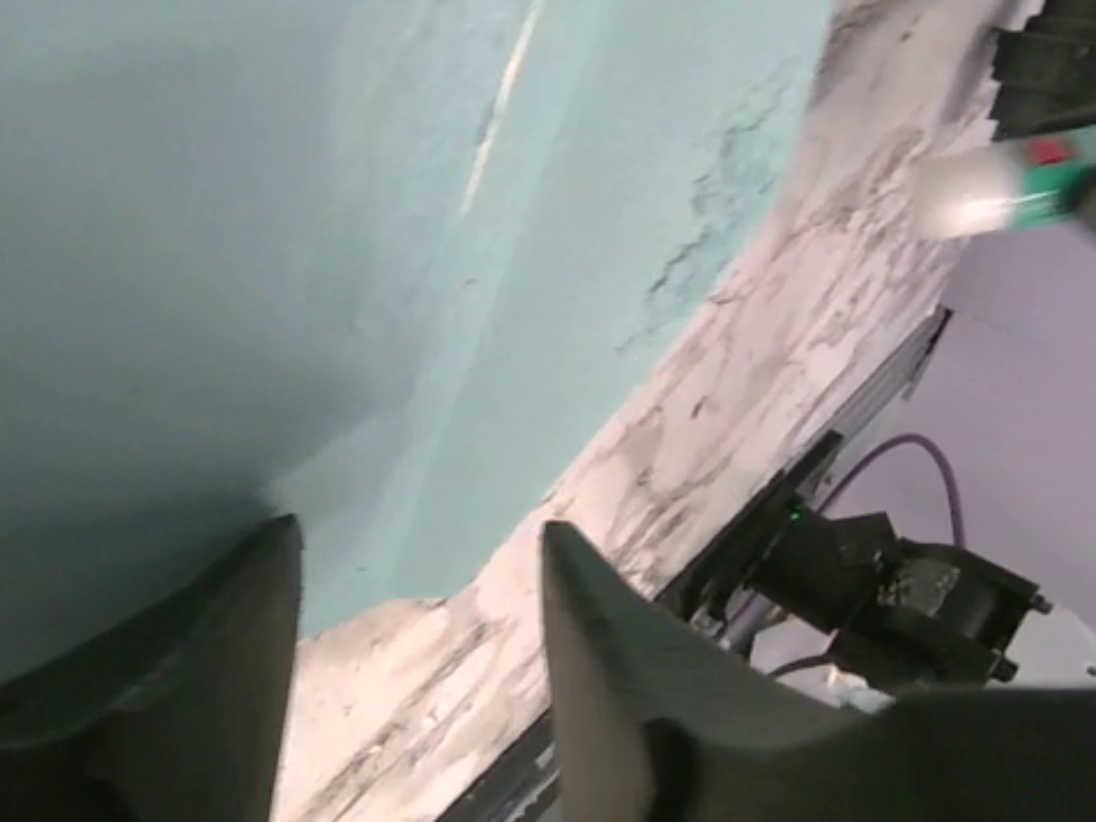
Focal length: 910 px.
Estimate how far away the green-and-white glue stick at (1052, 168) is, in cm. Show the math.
Physical span: about 1.8 cm
Endpoints: (1046, 134), (1062, 217)
Span in pixels = sqrt((1062 - 1046)^2 + (217 - 134)^2) = 85 px
Depth = focal length * physical span / span in pixels = 910 * 1.8 / 85 = 19.3 cm
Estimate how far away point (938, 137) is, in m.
0.404
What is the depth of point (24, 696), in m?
0.077
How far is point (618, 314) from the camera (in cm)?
19.2
